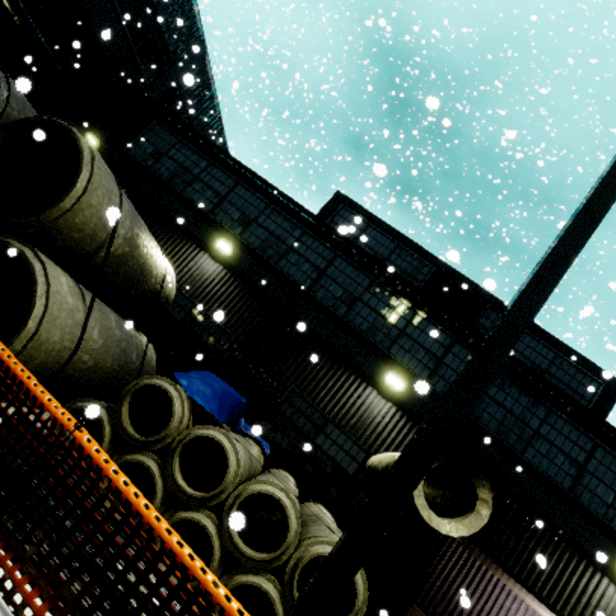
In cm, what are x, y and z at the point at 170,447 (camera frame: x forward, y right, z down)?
(756, -218, 211)

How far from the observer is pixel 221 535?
22.3ft

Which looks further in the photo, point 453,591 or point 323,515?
point 453,591

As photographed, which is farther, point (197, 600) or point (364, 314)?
point (364, 314)

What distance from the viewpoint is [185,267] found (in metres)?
13.8

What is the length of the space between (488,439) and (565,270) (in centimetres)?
555

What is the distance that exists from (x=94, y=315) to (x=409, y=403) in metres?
8.34

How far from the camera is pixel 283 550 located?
6690 mm

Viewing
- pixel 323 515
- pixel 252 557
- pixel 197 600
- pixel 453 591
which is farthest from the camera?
pixel 453 591

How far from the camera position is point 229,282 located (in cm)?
1372

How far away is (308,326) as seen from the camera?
44.2 feet

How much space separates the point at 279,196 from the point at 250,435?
7.15 metres

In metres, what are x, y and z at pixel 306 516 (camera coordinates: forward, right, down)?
(9.51, -0.12, 3.79)

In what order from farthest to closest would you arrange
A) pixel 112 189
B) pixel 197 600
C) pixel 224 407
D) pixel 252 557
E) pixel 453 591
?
pixel 453 591 → pixel 224 407 → pixel 112 189 → pixel 252 557 → pixel 197 600

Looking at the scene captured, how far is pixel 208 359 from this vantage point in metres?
13.3

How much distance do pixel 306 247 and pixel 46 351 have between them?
895 centimetres

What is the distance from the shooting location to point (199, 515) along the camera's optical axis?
22.3ft

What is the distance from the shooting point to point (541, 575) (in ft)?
39.8

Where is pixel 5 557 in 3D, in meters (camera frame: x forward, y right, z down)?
(3.69, -2.34, 1.90)

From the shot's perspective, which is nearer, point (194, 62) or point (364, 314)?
point (364, 314)

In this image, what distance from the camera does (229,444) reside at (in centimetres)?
709

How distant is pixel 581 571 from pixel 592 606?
0.64 metres

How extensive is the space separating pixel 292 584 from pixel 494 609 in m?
9.44
